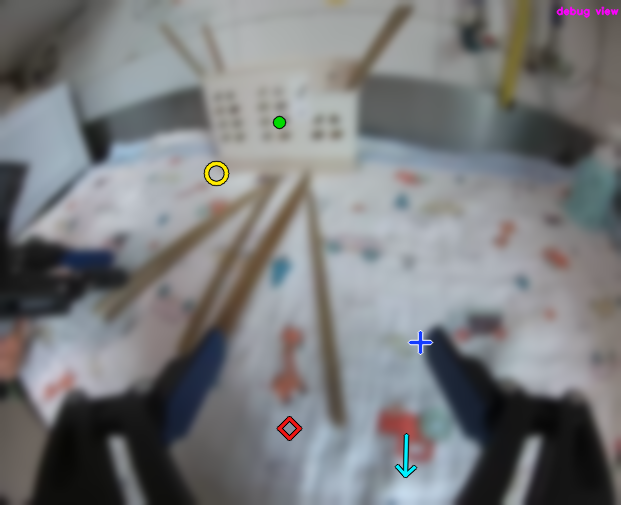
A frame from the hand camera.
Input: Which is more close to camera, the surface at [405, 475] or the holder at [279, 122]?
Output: surface at [405, 475]
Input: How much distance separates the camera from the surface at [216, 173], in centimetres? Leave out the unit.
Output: 36.3
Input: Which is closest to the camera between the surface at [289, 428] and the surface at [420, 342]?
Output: surface at [289, 428]
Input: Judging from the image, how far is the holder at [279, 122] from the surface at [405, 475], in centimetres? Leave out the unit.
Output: 34.2
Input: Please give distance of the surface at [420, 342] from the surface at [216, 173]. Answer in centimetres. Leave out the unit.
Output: 33.4
